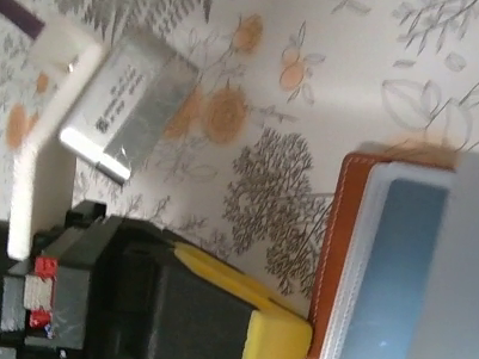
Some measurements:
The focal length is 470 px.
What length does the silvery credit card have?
approximately 4.1 cm
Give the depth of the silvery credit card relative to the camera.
approximately 13.2 cm
